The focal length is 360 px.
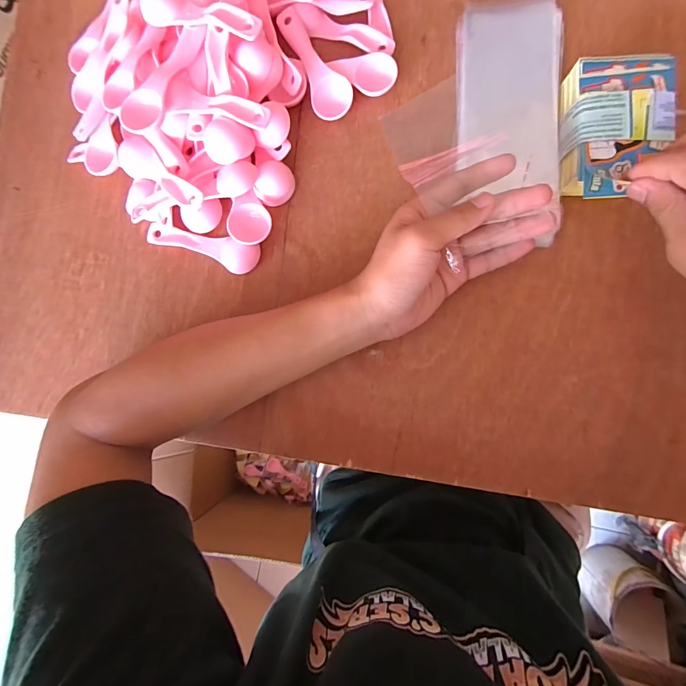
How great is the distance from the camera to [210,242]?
1.058ft

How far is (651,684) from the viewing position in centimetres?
83.6

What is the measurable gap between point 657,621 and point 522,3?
4.455ft

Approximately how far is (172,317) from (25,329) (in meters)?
0.161

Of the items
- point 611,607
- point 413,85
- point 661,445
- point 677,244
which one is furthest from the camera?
point 611,607

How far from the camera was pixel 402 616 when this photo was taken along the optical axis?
0.266 m

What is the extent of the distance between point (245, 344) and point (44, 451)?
16.0 cm

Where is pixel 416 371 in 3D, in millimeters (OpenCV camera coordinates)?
(61, 22, 292)

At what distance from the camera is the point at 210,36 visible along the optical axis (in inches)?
10.76

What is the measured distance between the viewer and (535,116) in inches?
10.72

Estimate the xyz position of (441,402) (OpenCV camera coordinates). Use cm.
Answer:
(8.0, 4.6, 28.7)

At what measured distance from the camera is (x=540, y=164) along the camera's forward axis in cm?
27.1

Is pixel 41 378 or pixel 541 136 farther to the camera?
pixel 41 378

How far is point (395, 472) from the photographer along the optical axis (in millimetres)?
292

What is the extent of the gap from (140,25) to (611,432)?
0.516m

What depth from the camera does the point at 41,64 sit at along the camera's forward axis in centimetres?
37.0

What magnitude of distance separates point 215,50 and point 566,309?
13.56 inches

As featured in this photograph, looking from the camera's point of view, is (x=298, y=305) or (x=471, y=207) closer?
(x=471, y=207)

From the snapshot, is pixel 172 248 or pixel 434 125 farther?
pixel 172 248

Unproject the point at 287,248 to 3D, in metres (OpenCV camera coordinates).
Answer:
(-0.049, -0.085, 0.313)

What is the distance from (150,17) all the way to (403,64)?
0.214 metres

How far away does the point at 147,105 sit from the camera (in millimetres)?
276

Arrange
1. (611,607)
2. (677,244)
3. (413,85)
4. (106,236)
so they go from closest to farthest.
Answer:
(677,244) → (413,85) → (106,236) → (611,607)
